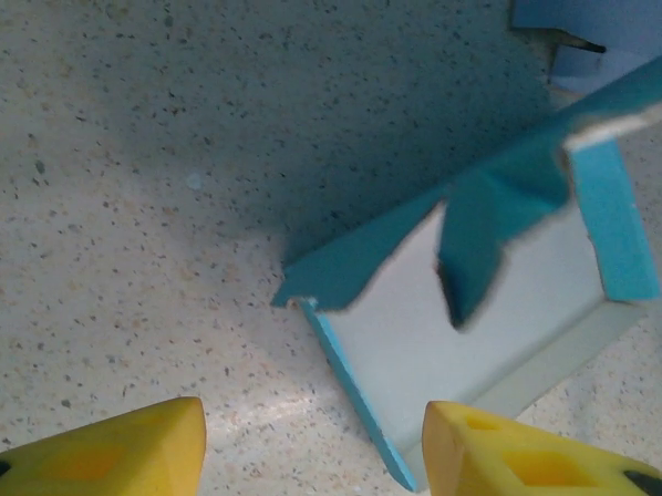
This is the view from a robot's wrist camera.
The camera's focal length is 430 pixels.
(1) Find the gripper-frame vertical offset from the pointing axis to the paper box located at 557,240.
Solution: down by 39 mm
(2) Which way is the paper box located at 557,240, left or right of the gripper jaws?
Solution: right
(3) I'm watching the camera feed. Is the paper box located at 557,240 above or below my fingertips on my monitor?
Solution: above
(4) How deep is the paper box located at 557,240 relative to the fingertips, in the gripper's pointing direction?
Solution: 189 mm
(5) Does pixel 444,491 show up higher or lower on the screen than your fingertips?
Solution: lower
